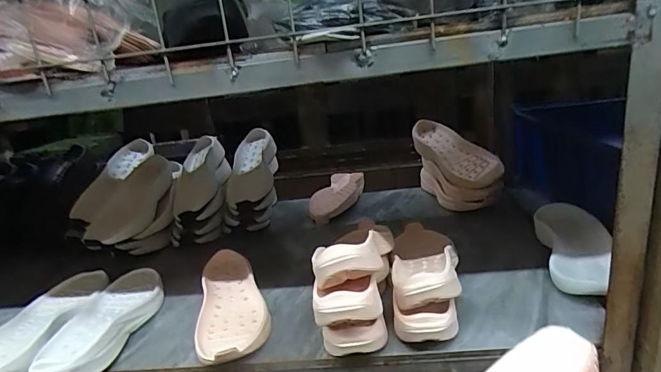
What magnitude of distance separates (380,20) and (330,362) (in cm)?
42.2

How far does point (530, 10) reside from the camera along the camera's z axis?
1.405 feet

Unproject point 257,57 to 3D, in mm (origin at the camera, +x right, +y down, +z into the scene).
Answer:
(-75, -132, 461)

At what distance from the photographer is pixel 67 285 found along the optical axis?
0.847 meters

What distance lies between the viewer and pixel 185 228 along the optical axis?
95.1cm

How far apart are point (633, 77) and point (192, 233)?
816 mm

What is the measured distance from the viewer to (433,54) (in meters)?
0.446

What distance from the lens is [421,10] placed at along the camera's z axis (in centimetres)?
43.4

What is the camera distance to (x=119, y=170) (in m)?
1.179

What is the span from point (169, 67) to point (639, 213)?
52.9 cm

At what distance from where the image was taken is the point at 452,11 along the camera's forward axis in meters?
0.440

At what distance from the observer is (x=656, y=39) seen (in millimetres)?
422

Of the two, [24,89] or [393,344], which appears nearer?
[24,89]

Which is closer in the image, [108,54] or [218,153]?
[108,54]

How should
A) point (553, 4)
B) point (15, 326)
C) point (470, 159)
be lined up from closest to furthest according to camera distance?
point (553, 4) < point (15, 326) < point (470, 159)

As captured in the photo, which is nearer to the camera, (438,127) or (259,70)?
(259,70)

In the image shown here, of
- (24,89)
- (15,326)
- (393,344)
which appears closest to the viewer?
(24,89)

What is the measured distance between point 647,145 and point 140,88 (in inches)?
21.24

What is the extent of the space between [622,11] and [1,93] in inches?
25.75

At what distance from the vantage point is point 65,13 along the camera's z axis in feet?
1.613

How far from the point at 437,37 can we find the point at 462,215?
1.928 feet

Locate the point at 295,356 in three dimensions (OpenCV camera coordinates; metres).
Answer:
(-0.047, 0.229, 0.589)

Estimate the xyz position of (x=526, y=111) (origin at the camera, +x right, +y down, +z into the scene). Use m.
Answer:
(0.521, -0.198, 1.174)
